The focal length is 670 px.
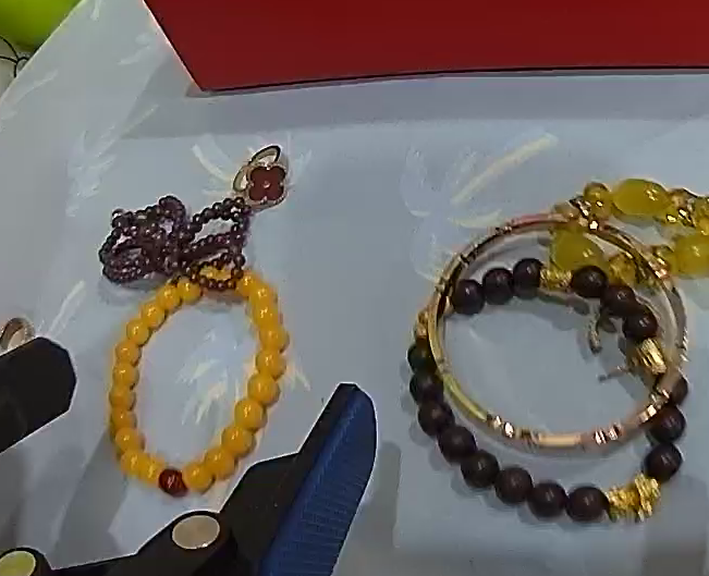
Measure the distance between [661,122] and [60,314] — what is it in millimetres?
203

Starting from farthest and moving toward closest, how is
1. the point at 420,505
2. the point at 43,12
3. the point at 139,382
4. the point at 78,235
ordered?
1. the point at 43,12
2. the point at 78,235
3. the point at 139,382
4. the point at 420,505

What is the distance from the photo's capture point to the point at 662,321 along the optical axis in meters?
0.136

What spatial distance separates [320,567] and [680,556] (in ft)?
0.238

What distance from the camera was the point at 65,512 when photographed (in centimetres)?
17.9

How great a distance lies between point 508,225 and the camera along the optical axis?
0.535ft

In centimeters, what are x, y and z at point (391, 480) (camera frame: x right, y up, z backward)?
(0.7, -4.3, -14.9)

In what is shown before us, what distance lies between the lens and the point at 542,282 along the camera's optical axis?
151mm

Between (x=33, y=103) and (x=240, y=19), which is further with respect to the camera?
(x=33, y=103)

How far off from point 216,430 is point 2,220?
16.2 centimetres

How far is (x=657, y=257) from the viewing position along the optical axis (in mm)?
144

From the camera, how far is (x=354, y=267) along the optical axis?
0.183 m

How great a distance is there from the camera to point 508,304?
160mm

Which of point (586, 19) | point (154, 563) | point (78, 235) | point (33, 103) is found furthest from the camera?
point (33, 103)

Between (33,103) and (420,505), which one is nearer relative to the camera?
(420,505)

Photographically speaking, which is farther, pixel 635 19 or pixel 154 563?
pixel 635 19

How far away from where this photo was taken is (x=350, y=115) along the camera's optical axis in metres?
0.215

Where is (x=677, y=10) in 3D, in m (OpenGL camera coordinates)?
(0.084, 0.075, -0.155)

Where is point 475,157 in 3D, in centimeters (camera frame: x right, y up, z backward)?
(3.4, 3.7, -18.7)

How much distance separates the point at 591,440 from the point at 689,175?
0.252 feet

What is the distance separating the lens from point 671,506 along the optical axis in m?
0.122

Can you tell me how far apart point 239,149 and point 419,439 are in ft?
0.403

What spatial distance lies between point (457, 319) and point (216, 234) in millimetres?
88
